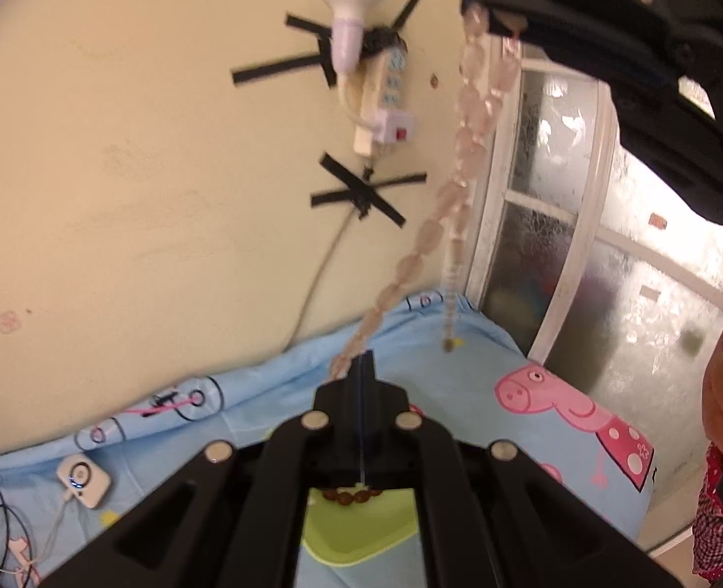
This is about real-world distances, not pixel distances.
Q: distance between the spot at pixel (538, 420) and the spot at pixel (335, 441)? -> Approx. 418 millimetres
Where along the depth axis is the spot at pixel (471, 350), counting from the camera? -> Approx. 507 millimetres
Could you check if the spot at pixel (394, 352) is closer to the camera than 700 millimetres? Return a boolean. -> True
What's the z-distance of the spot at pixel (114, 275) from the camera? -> Approx. 245 millimetres
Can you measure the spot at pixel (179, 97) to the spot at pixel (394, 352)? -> Approx. 467 millimetres
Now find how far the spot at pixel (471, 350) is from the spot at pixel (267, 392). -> Approx. 343 millimetres
